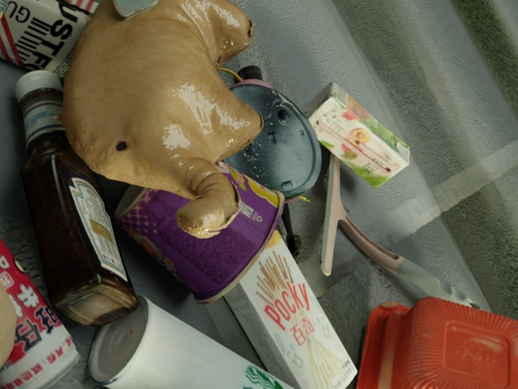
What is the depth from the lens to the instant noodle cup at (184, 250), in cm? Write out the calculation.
Opposite edges: (129, 188), (233, 287)
Physical span across the view: about 11.4 cm
Span in the image = sqrt((233 - 129)^2 + (287 - 188)^2) = 144 px
Focal length: about 720 px
Distance = focal length * physical span / span in the image = 720 * 11.4 / 144 = 57.0 cm
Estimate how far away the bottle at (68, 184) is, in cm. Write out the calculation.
Opposite edges: (21, 75), (104, 325)
Physical span across the view: about 18.6 cm
Span in the image = sqrt((104 - 21)^2 + (325 - 75)^2) = 263 px
Distance = focal length * physical span / span in the image = 720 * 18.6 / 263 = 50.9 cm
